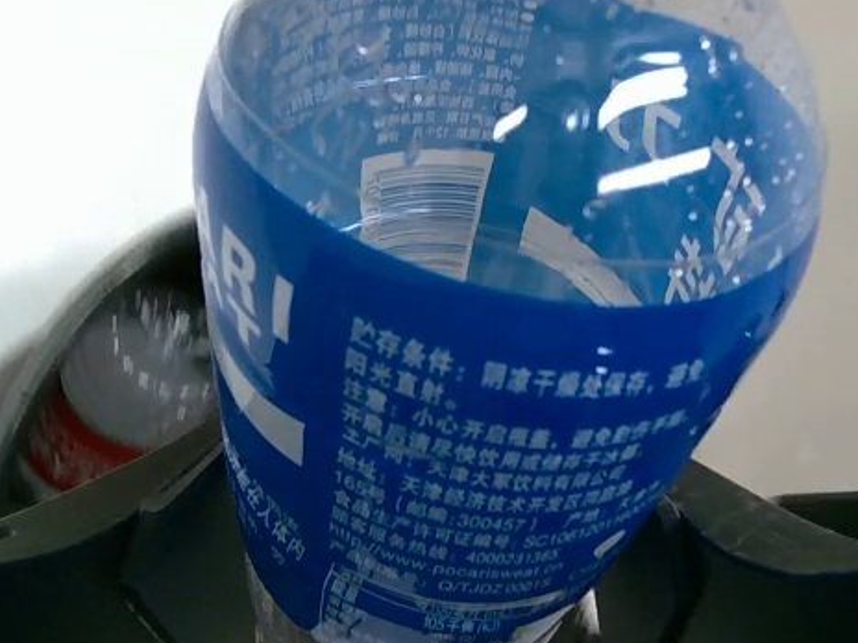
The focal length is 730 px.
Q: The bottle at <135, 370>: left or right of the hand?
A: Pretty sure it's left.
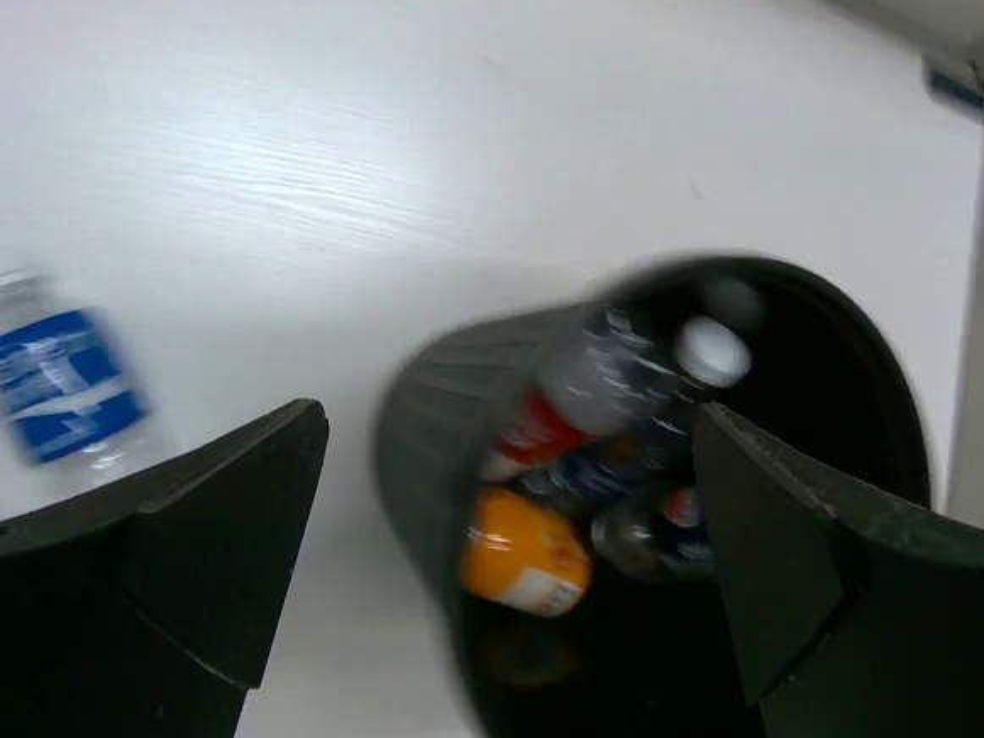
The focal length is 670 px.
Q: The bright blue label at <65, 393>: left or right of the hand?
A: Pretty sure it's left.
